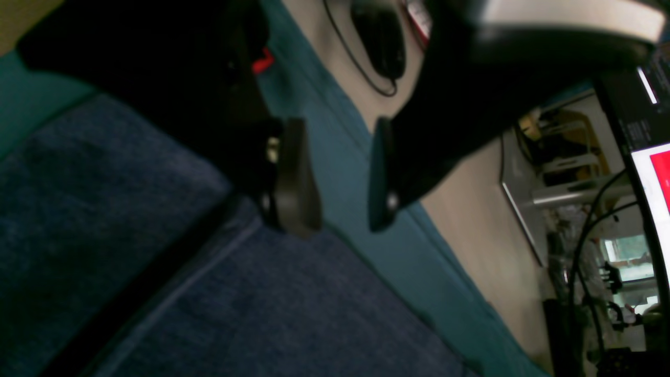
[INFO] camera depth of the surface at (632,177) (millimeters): 488
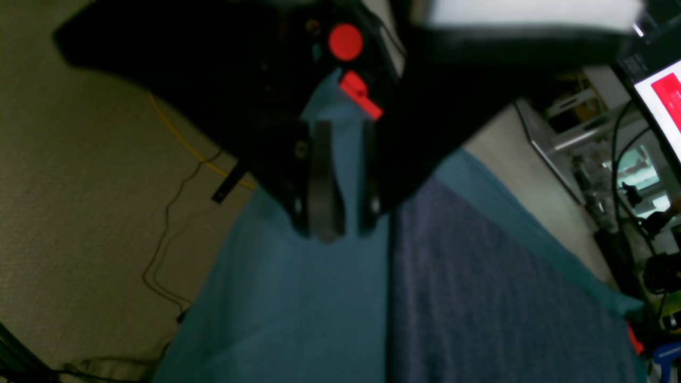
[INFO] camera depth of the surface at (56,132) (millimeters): 696
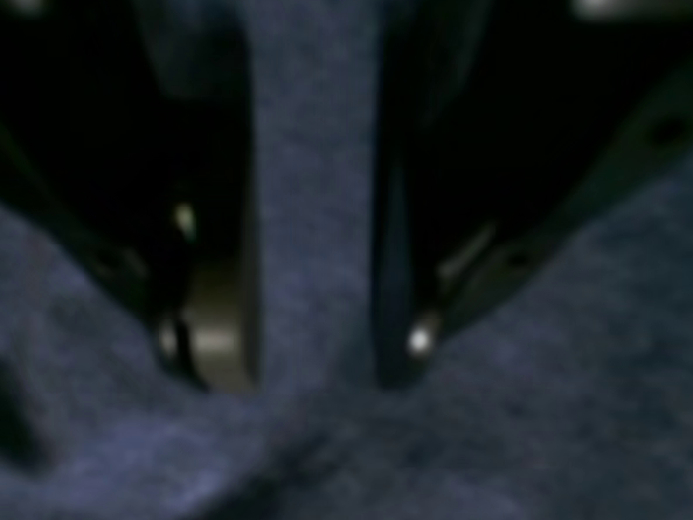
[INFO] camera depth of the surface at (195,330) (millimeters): 85
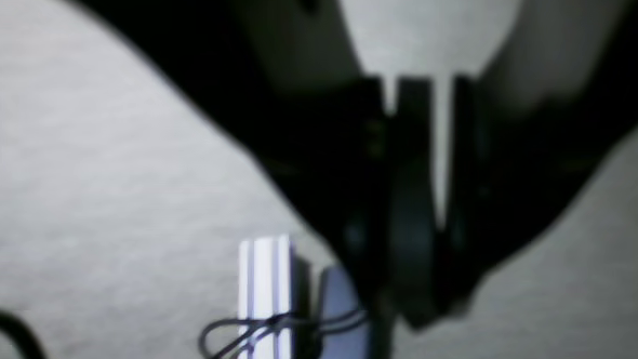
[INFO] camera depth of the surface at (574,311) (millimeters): 647
